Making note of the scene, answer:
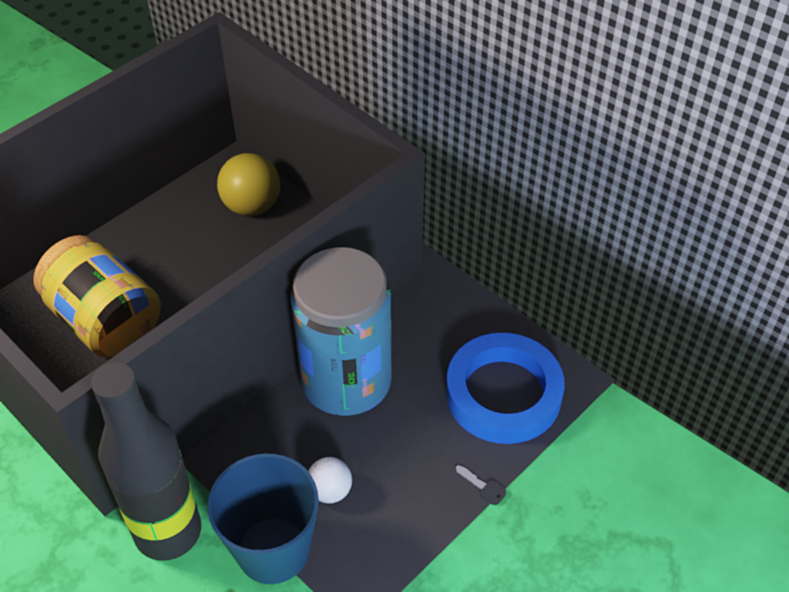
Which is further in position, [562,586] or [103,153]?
[103,153]

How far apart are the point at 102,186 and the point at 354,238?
0.311 m

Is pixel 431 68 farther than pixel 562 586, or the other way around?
pixel 431 68

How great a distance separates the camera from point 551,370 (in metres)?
1.017

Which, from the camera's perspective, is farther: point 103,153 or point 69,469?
point 103,153

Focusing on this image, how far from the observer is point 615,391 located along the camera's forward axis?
3.384 feet

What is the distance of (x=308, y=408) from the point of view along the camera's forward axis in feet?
3.346

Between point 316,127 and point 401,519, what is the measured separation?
402 millimetres

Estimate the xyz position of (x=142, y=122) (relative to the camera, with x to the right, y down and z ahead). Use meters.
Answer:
(-0.262, -0.180, 1.119)

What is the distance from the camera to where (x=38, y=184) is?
106.4 centimetres

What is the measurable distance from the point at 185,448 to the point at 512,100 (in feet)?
2.113

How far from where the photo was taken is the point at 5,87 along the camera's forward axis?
1311mm

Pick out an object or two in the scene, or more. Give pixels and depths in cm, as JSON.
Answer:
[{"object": "bottle", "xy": [144, 468], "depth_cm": 81.2}, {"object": "jar", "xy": [96, 295], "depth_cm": 100.1}]

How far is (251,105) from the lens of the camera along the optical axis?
116.6 centimetres

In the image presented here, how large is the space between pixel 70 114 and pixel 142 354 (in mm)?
313

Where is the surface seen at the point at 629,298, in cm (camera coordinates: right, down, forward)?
(31.9, 0.4, 145.8)

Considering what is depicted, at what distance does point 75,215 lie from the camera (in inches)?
44.28

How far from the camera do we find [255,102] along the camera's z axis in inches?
45.51
